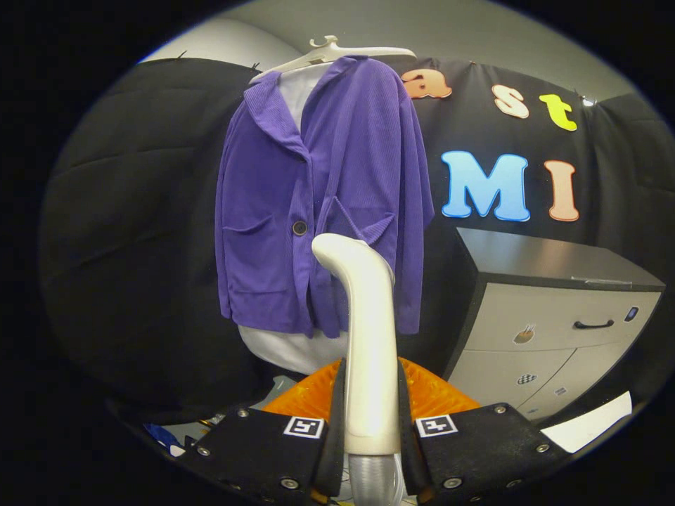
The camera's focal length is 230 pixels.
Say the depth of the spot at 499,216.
Around 69.3 cm
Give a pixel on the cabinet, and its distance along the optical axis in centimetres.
545,316, 22.1 cm
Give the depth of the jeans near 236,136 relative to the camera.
Jeans not visible
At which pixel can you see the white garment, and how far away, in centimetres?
285,348, 37.5 cm
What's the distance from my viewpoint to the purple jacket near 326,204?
Around 30.9 cm
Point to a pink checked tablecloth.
No pink checked tablecloth in view
